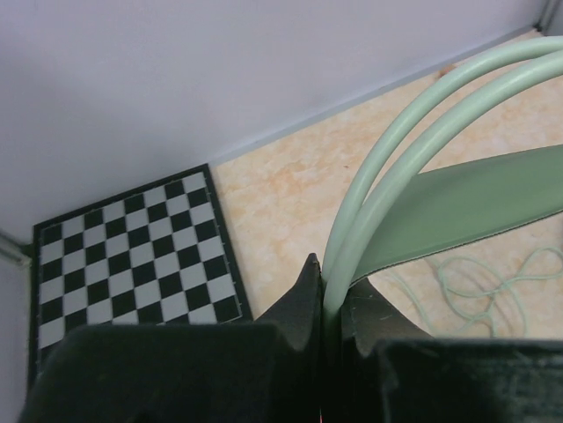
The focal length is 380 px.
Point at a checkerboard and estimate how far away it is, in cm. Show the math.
Pixel: (135, 263)
Endpoints: (34, 289), (229, 242)
Size in pixels = √((229 - 34)² + (289 - 242)²) = 201 px
True size ≈ 31.2 cm
Distance from the camera = focal length · true size / size in pixels = 380 · 31.2 / 201 = 59.0 cm
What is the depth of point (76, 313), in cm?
56.2
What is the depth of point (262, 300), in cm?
57.1
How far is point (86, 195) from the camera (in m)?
0.662
